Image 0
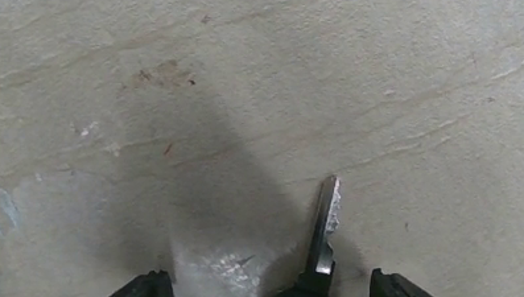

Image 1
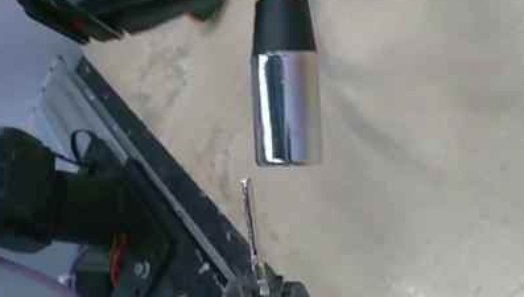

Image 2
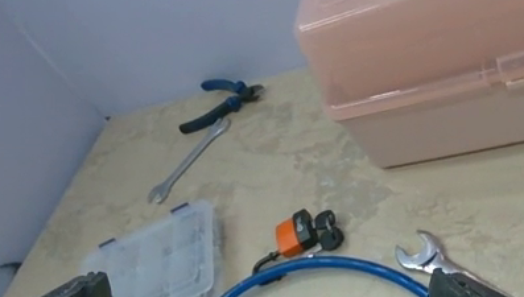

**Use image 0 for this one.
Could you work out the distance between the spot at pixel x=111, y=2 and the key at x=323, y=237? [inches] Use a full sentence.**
The Euclidean distance from the spot at pixel x=111, y=2 to the key at x=323, y=237 measures 3.1 in.

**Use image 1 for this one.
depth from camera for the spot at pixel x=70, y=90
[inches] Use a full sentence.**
The z-distance from the camera to the spot at pixel x=70, y=90 is 27.2 in.

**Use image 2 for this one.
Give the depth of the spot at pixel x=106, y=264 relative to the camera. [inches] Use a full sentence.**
The estimated depth of the spot at pixel x=106, y=264 from the camera is 30.3 in.

